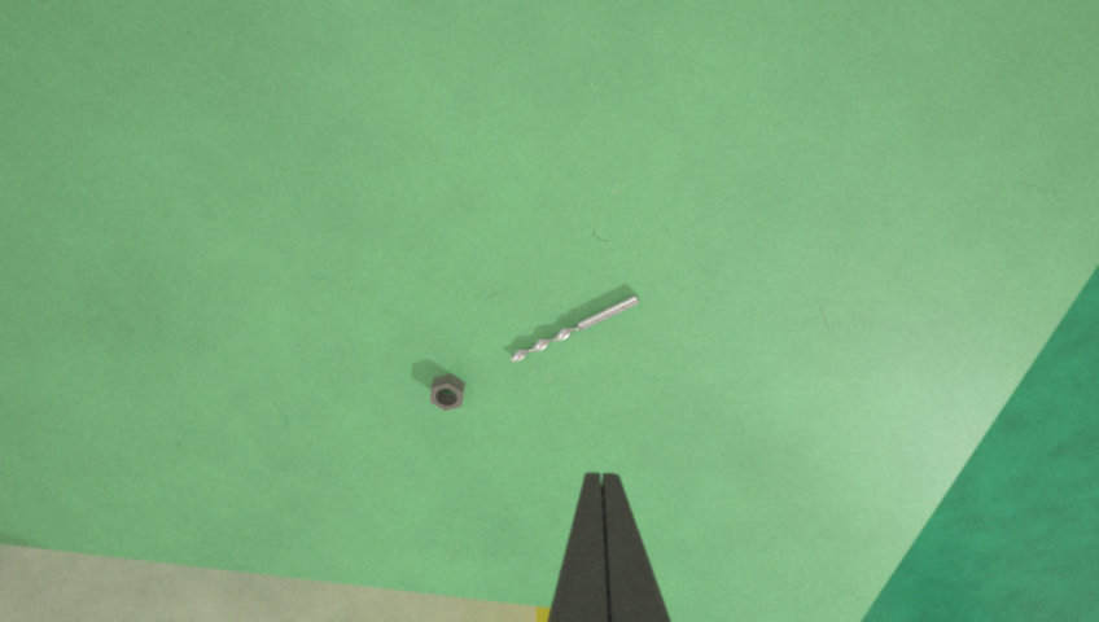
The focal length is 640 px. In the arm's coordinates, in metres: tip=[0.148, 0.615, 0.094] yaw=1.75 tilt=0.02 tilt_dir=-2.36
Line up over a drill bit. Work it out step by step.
Drill bit: pixel (579, 325)
Going straight down, the gripper lands at: (592, 259)
Error right in the image ≈ -0.003 m
Error up in the image ≈ -0.026 m
Image right, in the arm's axes = (cos(yaw), sin(yaw)) = (cos(1.75), sin(1.75)) = (-0.178, 0.984)
Image up, in the arm's axes = (-sin(yaw), cos(yaw)) = (-0.984, -0.178)
Move = error right * image right + error up * image up = -0.003 * (-0.178, 0.984) + (-0.026) * (-0.984, -0.178) = (0.026, 0.002) m
Target = tip + move = (0.148, 0.615) + (0.026, 0.002) = (0.174, 0.617) m
Length of the move = sqrt(0.026^2 + 0.002^2) = 0.026 m
Lined up before moving (within 0.02 m)? 0.026 >= 0.02, so no
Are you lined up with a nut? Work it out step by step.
Nut: pixel (445, 398)
Going straight down, the gripper lands at: (592, 259)
Error right in the image ≈ -0.057 m
Error up in the image ≈ -0.065 m
Image right, in the arm's axes = (cos(yaw), sin(yaw)) = (cos(1.75), sin(1.75)) = (-0.178, 0.984)
Image up, in the arm's axes = (-sin(yaw), cos(yaw)) = (-0.984, -0.178)
Move = error right * image right + error up * image up = -0.057 * (-0.178, 0.984) + (-0.065) * (-0.984, -0.178) = (0.074, -0.045) m
Target = tip + move = (0.148, 0.615) + (0.074, -0.045) = (0.222, 0.570) m
Length of the move = sqrt(0.074^2 + (-0.045)^2) = 0.087 m
Lined up (within 0.02 m)? 0.087 >= 0.02, so no
